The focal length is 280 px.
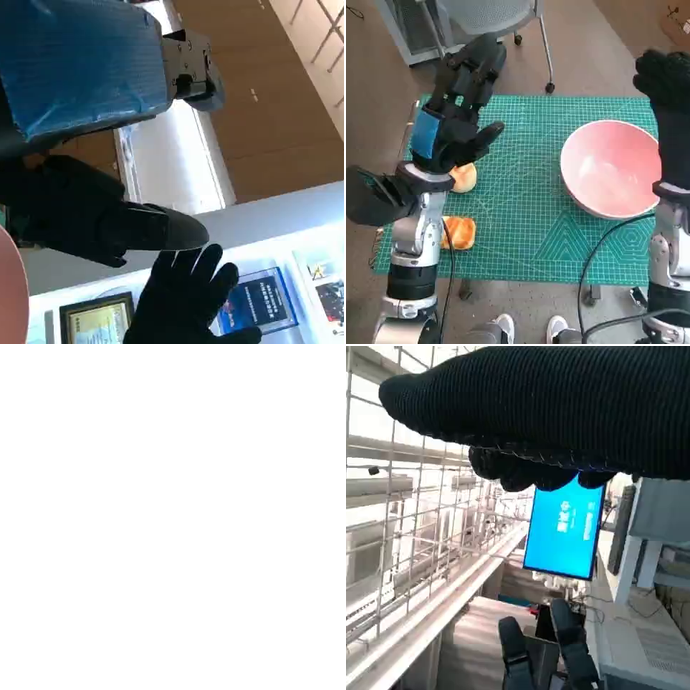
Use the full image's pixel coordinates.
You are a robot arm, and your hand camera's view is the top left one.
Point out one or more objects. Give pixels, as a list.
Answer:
- glove (184, 297)

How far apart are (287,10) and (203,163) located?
6.716 ft

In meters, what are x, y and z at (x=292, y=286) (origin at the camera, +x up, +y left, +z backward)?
(-0.436, -0.458, -1.049)

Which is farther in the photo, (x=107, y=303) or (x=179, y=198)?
(x=179, y=198)

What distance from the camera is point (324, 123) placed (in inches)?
73.80

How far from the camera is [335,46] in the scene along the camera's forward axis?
2606 mm

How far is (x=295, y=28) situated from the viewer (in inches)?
107.04

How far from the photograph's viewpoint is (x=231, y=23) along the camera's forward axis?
2.290m

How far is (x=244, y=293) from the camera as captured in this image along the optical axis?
1.037 meters

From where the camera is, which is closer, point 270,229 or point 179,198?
point 270,229

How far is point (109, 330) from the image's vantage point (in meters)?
0.948

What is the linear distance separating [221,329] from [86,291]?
48.9 centimetres

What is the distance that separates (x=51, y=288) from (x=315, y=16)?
323.6cm

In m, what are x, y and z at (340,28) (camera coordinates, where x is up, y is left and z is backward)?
(1.355, -1.591, -2.608)

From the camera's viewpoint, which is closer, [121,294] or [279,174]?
[121,294]

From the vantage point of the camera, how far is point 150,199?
1.879 meters

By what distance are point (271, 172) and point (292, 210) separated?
79.4 centimetres

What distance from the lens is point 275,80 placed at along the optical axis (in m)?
2.035
